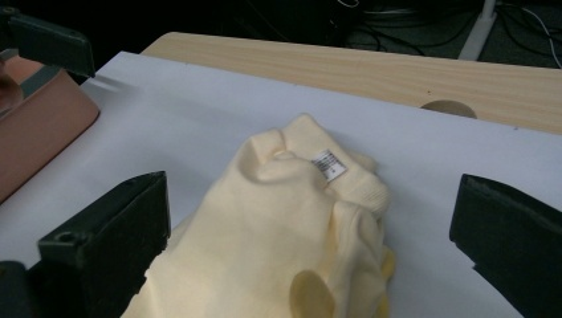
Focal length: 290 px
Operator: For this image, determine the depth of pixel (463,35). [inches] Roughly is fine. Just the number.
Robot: 50
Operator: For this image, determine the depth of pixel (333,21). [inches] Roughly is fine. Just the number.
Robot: 54
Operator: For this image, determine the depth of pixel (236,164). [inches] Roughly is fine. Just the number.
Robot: 7
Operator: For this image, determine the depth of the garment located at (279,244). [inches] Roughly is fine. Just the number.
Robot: 6
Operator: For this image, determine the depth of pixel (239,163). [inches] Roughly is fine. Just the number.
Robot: 7
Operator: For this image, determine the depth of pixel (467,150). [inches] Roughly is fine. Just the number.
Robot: 8
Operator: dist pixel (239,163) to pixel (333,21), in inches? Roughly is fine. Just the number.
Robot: 55
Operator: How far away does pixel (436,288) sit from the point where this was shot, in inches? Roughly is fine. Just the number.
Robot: 6
